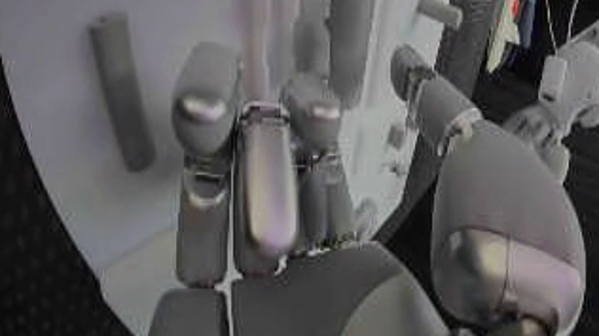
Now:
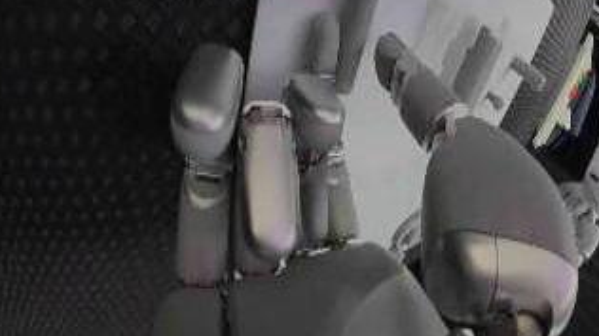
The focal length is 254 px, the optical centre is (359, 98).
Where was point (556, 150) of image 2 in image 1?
[512, 67]
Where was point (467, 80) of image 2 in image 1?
[337, 63]
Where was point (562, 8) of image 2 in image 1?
out of view
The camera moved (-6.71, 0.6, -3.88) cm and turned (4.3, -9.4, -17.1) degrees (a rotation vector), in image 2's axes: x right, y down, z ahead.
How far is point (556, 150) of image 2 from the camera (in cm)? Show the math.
Same point in image 1: (512, 67)
Lens distortion: too large to triangulate
Depth by eye ≈ 180.2 cm
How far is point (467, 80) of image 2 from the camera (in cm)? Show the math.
Same point in image 1: (337, 63)
Lens distortion: too large to triangulate
Depth by eye ≈ 18.2 cm
